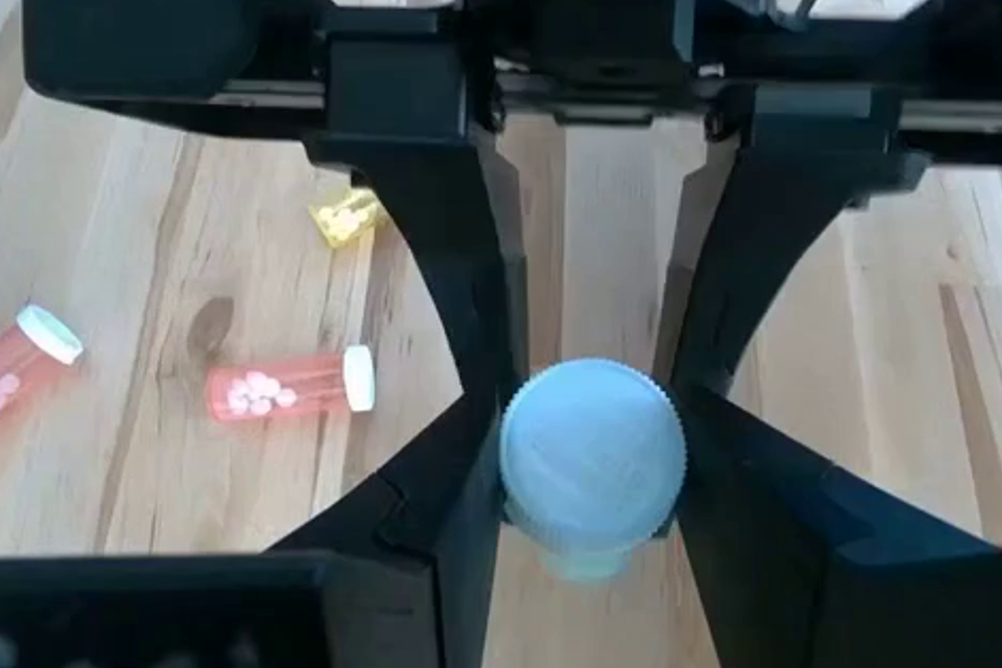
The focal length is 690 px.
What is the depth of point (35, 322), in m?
0.28
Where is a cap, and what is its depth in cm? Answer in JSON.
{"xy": [358, 364], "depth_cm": 27.9}
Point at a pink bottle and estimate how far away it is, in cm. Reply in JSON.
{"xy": [32, 354], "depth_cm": 28.6}
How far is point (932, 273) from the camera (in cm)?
32.4
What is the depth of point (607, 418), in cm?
9.4
